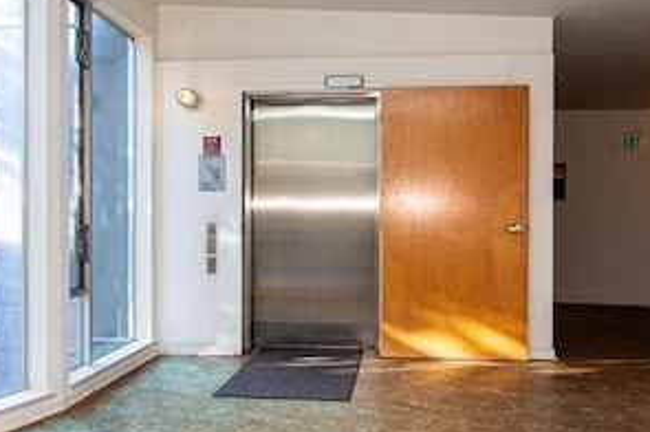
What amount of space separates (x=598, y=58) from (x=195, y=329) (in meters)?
4.23

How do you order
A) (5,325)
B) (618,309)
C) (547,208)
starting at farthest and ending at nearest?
(618,309) > (547,208) > (5,325)

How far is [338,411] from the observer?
352 centimetres

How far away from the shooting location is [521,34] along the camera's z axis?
4.61 meters

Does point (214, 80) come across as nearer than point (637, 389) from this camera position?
No

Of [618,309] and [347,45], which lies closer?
[347,45]

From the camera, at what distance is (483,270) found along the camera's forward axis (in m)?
4.62

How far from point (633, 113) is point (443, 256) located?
450cm

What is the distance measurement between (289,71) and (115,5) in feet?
4.20

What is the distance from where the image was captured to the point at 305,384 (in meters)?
4.05

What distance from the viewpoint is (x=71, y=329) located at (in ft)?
13.0

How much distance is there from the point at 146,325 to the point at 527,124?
3217 mm

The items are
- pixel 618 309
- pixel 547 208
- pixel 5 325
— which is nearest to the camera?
pixel 5 325

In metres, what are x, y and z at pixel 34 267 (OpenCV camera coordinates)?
(-1.53, 0.27, 3.44)

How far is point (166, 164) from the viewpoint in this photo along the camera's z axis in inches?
194

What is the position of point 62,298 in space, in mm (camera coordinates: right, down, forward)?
(-1419, 449, 3534)

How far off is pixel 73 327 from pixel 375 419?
1.96 meters

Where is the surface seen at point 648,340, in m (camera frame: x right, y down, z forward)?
(2.83, 1.08, 5.38)

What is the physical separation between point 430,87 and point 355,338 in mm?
2030

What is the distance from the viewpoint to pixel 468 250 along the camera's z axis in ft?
15.2

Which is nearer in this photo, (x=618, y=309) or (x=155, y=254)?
(x=155, y=254)

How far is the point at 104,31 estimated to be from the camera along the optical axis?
173 inches

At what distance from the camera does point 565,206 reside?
7.99 meters
